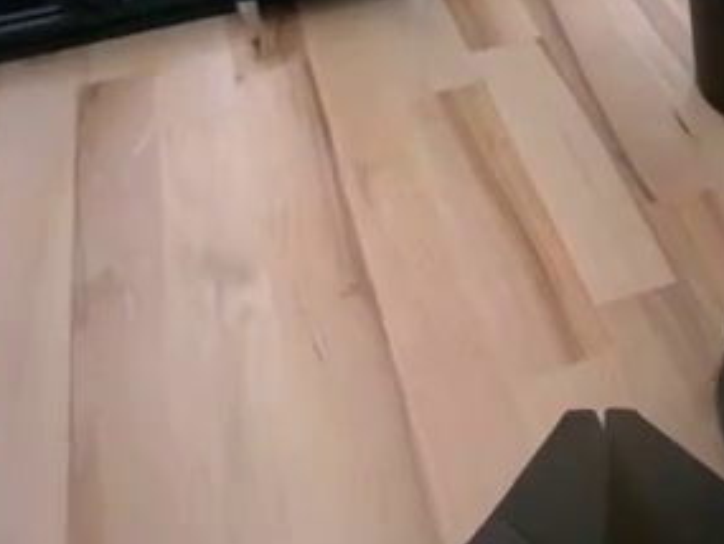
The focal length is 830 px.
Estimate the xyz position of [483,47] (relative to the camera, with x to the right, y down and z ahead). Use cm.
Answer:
(7.5, -13.7, 50.4)

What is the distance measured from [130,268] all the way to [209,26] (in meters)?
0.205

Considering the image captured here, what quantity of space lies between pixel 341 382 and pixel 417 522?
0.075m

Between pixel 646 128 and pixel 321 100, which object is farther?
pixel 321 100

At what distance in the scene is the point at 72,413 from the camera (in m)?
0.384

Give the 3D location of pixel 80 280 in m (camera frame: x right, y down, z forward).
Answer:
(-0.133, 0.005, 0.436)

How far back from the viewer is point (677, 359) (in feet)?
1.104

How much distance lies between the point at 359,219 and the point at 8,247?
177 mm

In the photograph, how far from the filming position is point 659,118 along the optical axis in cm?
43.6

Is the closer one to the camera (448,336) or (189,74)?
(448,336)

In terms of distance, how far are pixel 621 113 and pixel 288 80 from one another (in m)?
0.198

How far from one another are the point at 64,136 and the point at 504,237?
0.873 feet

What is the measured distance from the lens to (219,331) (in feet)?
1.305

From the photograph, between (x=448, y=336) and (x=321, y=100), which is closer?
(x=448, y=336)

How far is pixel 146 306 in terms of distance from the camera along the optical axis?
1.364 feet

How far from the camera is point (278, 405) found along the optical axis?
364mm

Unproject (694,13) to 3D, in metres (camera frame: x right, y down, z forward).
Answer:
(0.171, -0.134, 0.407)

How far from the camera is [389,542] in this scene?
313 millimetres

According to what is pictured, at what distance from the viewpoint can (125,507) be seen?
0.348 metres

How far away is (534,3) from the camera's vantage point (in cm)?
52.5

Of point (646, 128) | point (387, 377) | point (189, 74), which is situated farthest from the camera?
point (189, 74)

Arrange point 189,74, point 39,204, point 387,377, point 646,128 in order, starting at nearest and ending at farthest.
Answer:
point 387,377 → point 646,128 → point 39,204 → point 189,74

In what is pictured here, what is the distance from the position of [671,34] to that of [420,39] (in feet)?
0.507
